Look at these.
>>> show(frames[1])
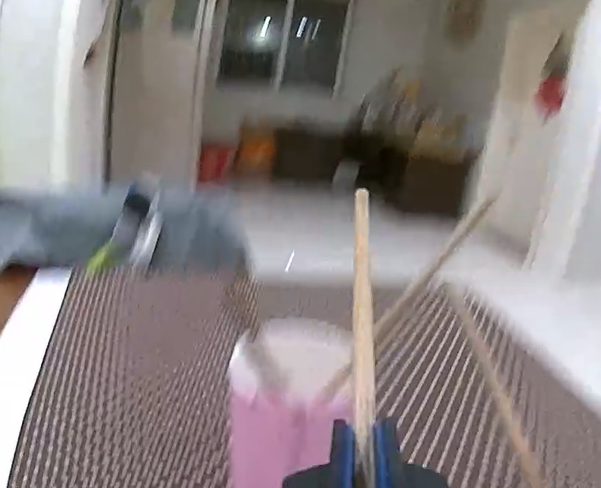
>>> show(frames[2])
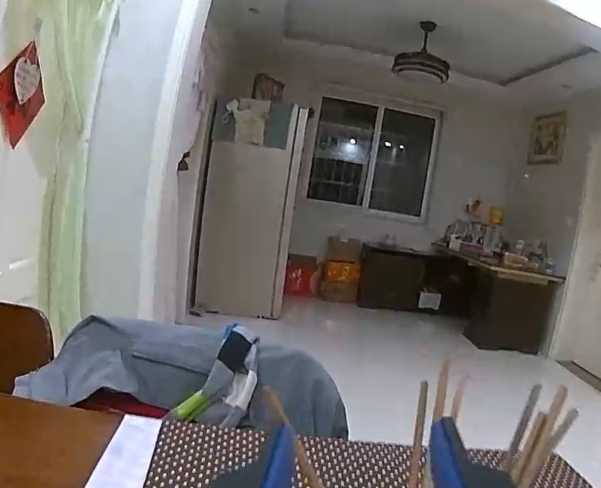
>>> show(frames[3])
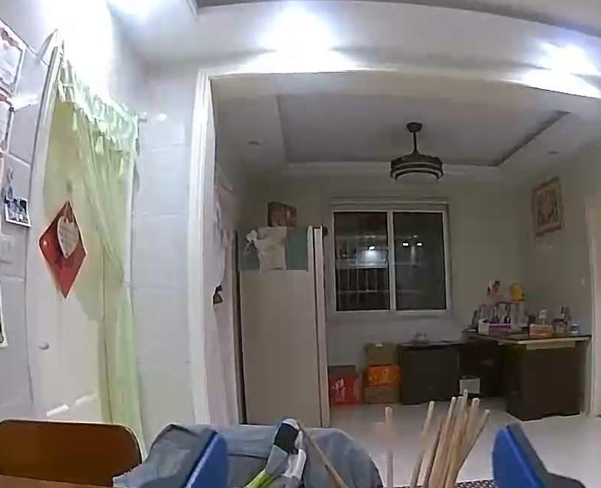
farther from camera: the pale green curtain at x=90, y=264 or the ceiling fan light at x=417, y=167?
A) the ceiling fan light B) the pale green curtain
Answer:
A) the ceiling fan light
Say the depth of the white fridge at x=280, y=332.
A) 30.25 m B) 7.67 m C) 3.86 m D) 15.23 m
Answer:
C) 3.86 m
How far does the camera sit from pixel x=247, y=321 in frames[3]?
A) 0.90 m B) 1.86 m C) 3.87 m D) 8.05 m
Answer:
C) 3.87 m
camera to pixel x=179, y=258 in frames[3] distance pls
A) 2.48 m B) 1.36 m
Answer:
A) 2.48 m
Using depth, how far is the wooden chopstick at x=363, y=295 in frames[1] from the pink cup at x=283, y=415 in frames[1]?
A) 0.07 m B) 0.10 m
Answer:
B) 0.10 m
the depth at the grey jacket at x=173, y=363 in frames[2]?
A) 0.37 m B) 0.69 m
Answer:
B) 0.69 m
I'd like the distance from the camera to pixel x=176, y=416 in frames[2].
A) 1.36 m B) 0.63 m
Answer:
B) 0.63 m
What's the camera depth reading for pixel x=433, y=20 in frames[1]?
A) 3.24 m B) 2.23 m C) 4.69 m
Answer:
C) 4.69 m
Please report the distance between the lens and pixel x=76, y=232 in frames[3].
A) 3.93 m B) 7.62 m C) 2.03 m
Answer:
C) 2.03 m
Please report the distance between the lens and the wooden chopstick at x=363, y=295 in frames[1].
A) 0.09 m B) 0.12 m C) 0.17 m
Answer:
C) 0.17 m
